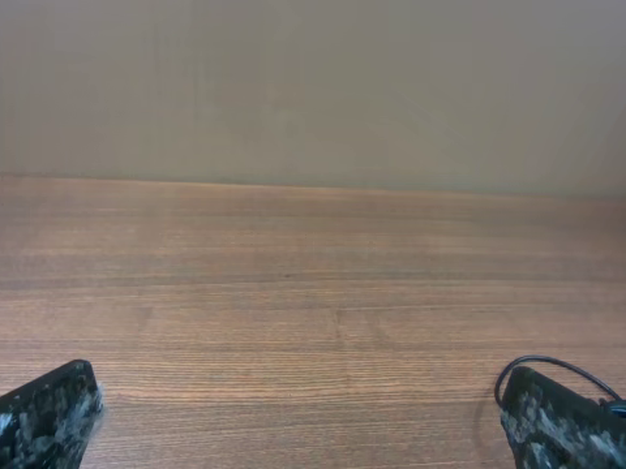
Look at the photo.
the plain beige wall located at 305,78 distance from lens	22.2 in
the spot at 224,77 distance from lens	21.7 in
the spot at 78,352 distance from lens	12.5 in
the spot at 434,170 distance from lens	25.6 in
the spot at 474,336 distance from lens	14.7 in
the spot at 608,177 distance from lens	27.1 in
